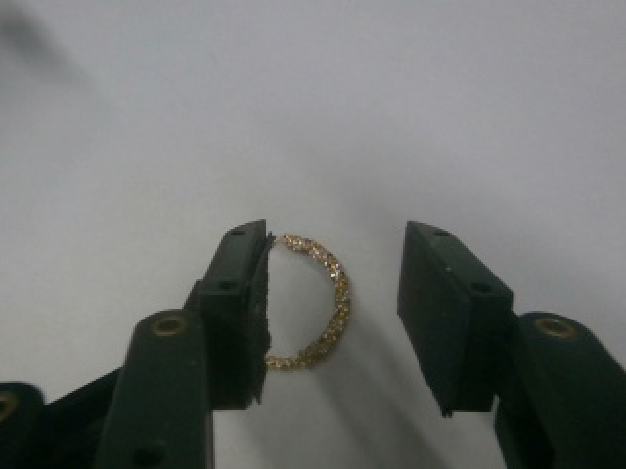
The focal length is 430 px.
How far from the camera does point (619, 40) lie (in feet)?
0.61

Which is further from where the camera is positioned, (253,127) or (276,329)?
(253,127)

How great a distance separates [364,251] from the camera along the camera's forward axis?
145 millimetres

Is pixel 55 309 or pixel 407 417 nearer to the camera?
pixel 407 417

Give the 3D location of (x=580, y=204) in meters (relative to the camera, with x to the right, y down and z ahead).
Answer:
(0.091, -0.010, 0.149)

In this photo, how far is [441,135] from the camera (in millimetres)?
168

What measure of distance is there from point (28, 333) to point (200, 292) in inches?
4.02

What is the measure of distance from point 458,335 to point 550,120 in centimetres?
13.1

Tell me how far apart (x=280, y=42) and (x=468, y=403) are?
7.14 inches

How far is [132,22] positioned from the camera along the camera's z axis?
0.721 feet

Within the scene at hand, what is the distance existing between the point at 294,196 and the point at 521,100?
100mm

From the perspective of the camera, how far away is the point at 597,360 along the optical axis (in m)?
0.06

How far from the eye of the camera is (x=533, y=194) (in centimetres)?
15.2

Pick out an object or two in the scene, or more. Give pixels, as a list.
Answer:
- gold ring (323, 301)

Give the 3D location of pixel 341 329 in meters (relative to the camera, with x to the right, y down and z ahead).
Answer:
(0.009, 0.029, 0.132)

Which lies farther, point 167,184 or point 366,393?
point 167,184

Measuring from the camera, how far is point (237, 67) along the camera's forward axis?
0.20 m

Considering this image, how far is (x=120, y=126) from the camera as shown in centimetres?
18.2
